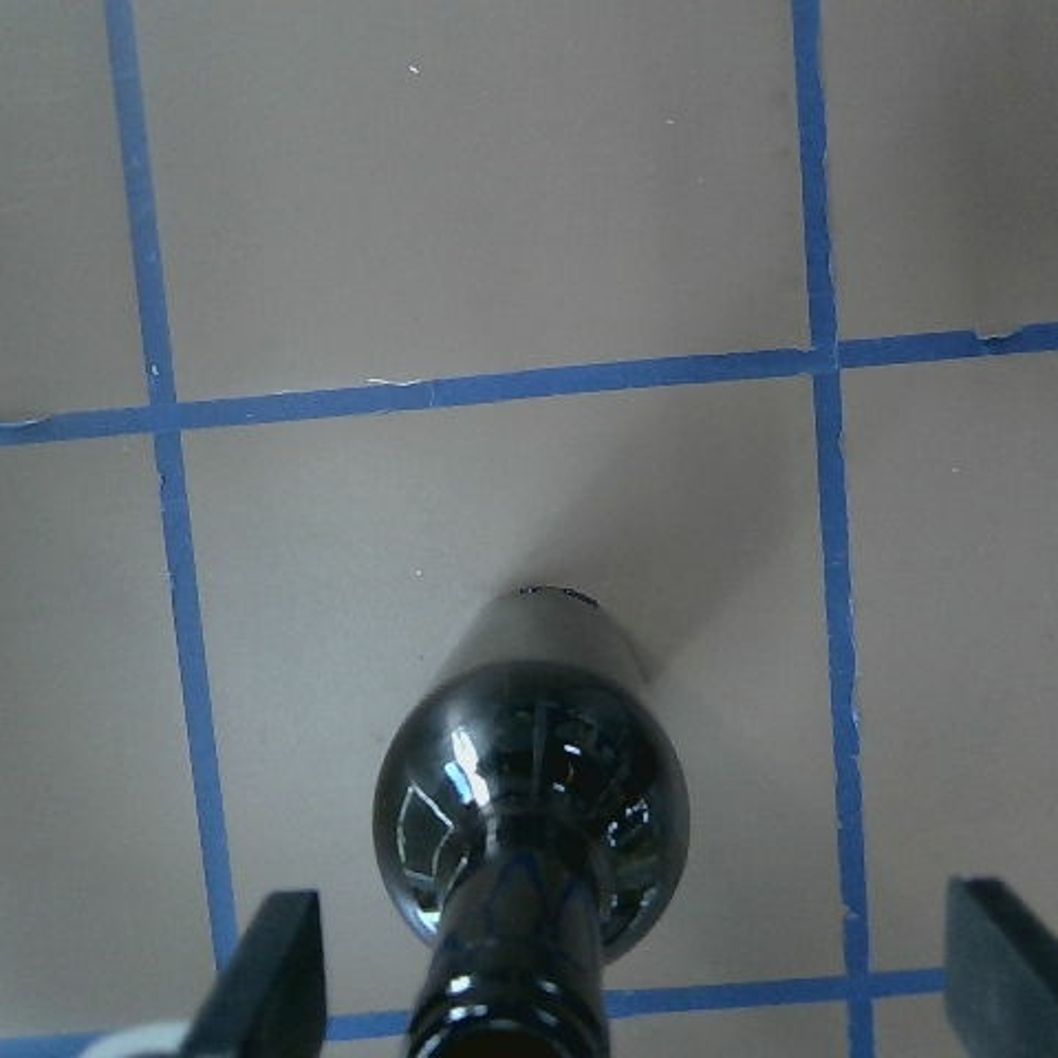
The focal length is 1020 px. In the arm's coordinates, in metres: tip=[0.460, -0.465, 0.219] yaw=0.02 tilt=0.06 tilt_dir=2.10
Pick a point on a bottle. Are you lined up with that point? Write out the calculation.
Bottle: at (536, 818)
Where the gripper would land: (617, 795)
Error right in the image ~ -0.016 m
Error up in the image ~ -0.001 m
Image right, in the arm's axes = (cos(yaw), sin(yaw)) = (cos(0.02), sin(0.02)) = (1.000, 0.020)
Image up, in the arm's axes = (-sin(yaw), cos(yaw)) = (-0.020, 1.000)
Move = error right * image right + error up * image up = -0.016 * (1.000, 0.020) + (-0.001) * (-0.020, 1.000) = (-0.016, -0.001) m
Goal = tip + move = (0.460, -0.465) + (-0.016, -0.001) = (0.444, -0.466) m
Distance to move = sqrt((-0.016)**2 + (-0.001)**2) = 0.016 m
Lined up (within 0.02 m)? 0.016 < 0.02, so yes
